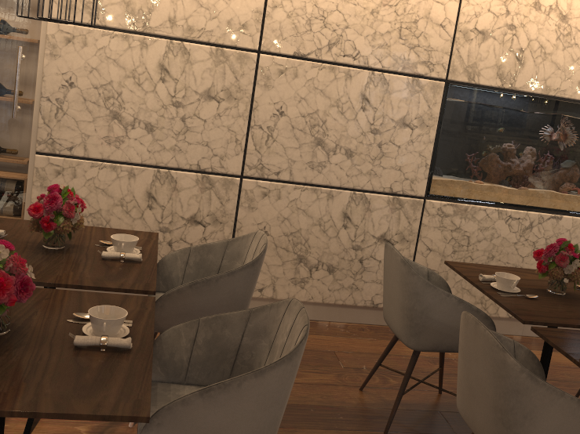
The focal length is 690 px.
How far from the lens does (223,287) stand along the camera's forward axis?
3.02m

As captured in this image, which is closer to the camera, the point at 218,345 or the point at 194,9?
the point at 218,345

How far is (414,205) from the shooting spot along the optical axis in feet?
15.2

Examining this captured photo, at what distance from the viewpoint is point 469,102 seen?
15.0 ft

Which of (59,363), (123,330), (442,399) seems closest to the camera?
(59,363)

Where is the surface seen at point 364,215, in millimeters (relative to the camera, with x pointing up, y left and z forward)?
(9, -494, 4603)

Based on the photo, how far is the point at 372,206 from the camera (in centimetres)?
460

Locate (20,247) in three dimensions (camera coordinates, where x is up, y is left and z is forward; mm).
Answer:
(-129, 1160, 3024)

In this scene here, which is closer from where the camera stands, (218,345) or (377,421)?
(218,345)

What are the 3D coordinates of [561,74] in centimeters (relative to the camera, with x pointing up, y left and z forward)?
(96, -183, 461)

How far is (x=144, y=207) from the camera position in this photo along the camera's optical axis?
4.34 meters

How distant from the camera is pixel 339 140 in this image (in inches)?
175

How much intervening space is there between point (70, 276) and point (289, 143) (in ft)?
6.50

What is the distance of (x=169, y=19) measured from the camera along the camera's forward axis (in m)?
4.10

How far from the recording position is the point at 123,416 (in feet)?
5.91

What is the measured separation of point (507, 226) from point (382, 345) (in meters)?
1.23

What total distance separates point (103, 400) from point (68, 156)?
263 cm

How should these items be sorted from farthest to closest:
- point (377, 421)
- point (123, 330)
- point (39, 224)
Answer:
point (377, 421), point (39, 224), point (123, 330)

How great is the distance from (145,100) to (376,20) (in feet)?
4.99

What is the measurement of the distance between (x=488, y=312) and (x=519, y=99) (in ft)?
4.94

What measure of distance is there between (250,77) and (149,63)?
2.02 ft

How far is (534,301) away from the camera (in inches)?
132

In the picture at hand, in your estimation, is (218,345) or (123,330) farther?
(218,345)
